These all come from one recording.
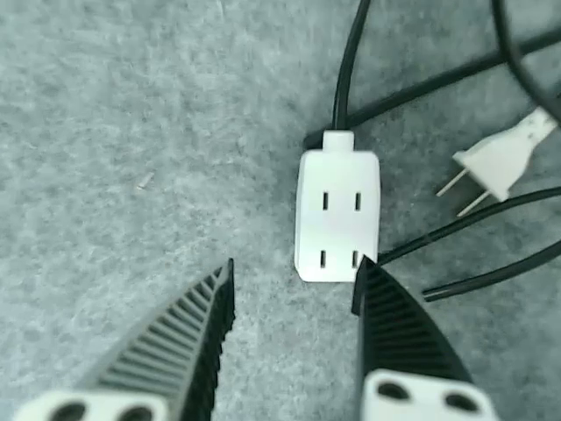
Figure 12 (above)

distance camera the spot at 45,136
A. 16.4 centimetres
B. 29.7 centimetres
A
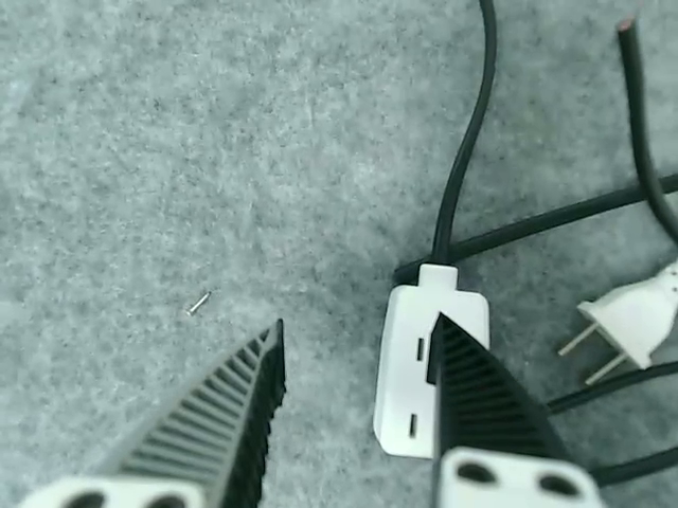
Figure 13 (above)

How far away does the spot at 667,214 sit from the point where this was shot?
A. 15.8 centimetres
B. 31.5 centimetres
A
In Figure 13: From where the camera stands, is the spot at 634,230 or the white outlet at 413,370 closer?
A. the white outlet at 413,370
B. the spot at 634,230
A
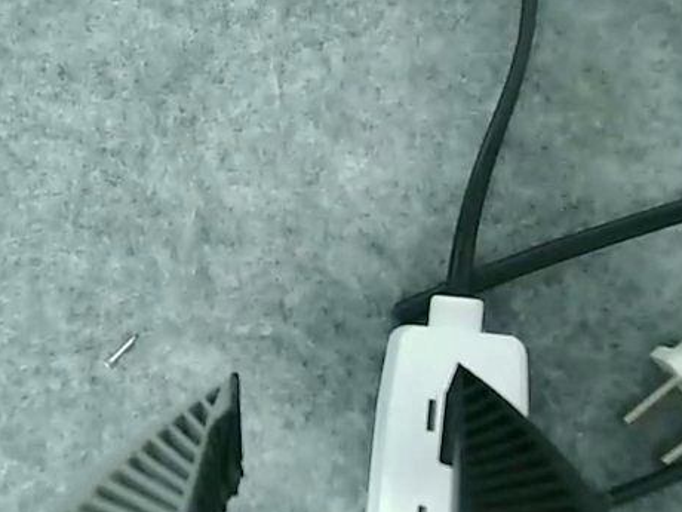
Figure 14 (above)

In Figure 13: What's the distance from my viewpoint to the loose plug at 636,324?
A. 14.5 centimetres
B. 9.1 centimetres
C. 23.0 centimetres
A
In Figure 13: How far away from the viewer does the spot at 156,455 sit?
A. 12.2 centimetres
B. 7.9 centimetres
B
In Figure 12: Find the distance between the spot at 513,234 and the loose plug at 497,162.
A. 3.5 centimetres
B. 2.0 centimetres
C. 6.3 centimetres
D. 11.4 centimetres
A
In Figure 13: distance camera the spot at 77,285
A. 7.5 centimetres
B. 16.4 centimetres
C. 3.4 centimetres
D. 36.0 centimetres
B
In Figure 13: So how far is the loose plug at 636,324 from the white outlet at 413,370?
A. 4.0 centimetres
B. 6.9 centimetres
B
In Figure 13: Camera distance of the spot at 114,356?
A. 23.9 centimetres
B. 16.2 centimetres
B
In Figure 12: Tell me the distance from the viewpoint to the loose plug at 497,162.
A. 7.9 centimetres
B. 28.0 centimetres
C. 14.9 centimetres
C
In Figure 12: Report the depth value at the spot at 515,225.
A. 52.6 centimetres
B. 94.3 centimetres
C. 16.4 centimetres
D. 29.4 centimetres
C
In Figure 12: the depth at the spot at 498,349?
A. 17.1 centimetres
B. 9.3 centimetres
A
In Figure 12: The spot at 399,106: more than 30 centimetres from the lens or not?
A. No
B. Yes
A
